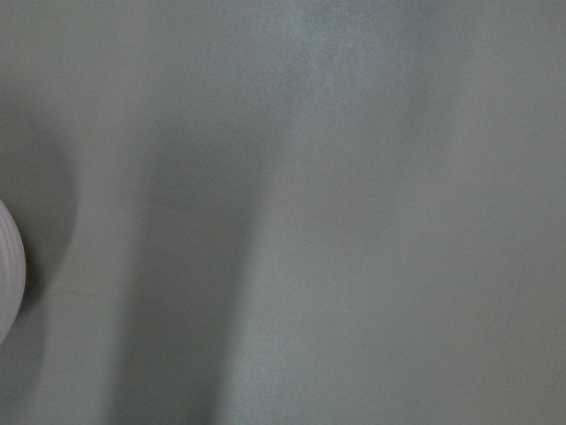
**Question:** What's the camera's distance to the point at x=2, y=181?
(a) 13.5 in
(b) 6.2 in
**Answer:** a

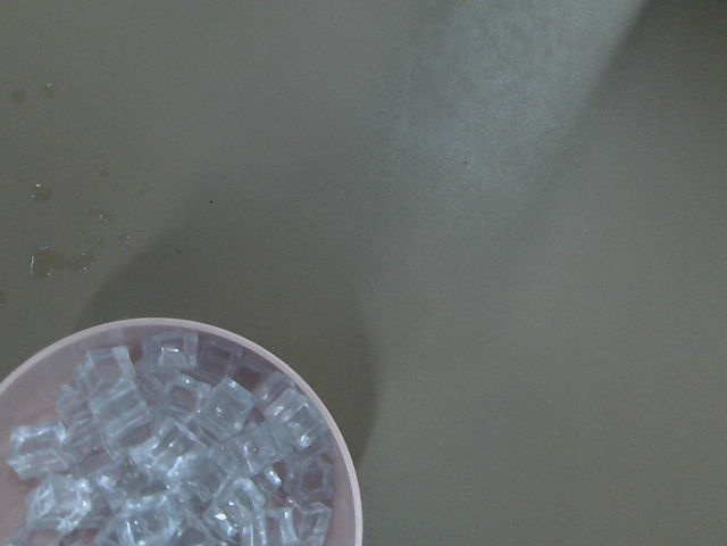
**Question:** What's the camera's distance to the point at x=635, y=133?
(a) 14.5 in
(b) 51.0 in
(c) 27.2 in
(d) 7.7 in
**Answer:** a

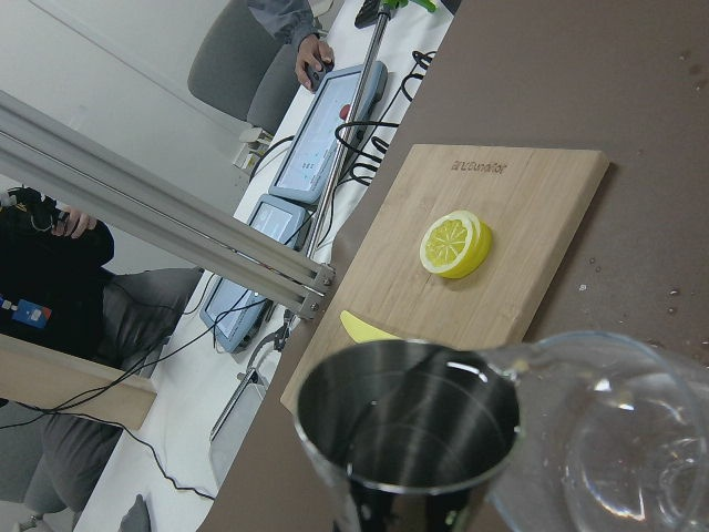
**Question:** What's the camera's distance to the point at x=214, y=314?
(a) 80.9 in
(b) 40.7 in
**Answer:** b

